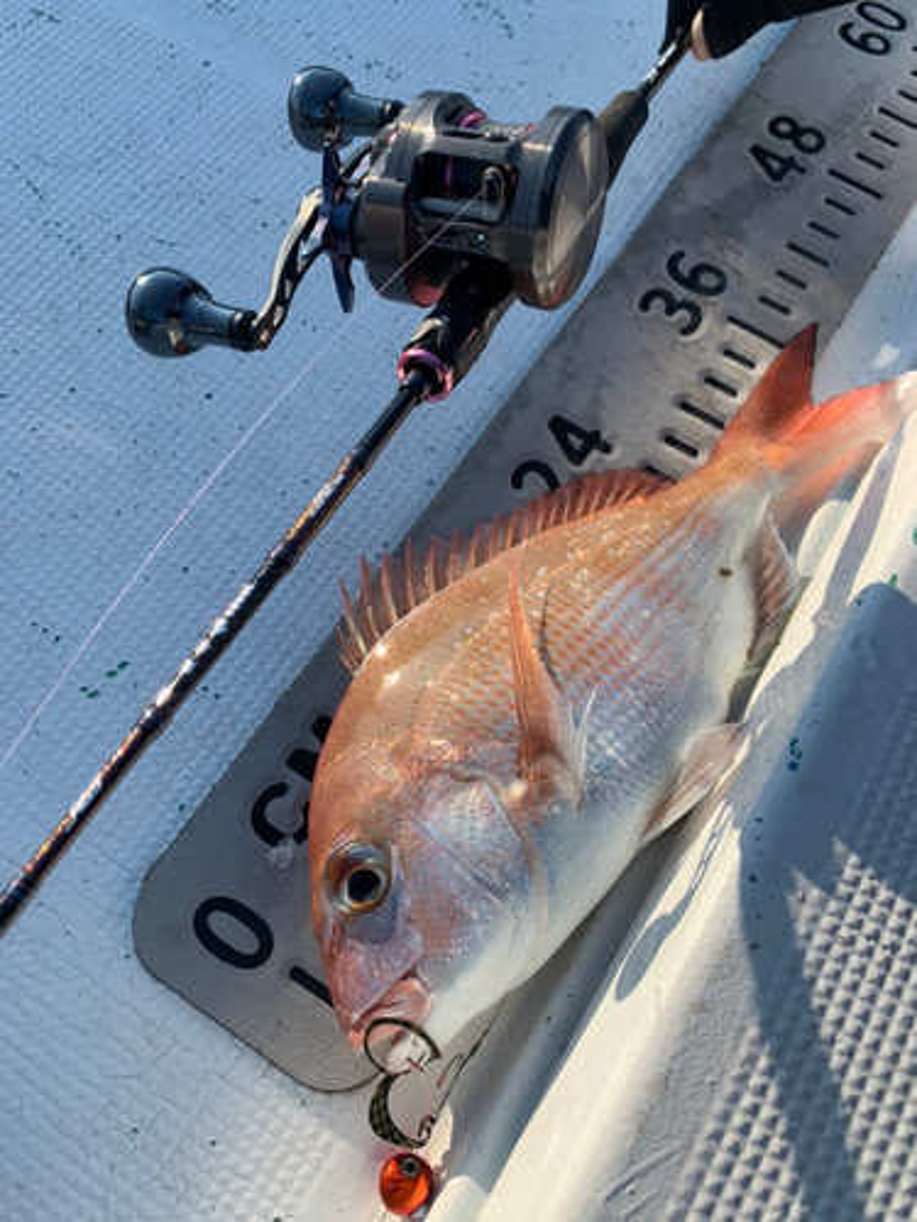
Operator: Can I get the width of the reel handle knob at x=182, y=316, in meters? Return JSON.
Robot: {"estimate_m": 0.026}
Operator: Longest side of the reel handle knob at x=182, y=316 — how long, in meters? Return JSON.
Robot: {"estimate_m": 0.042}
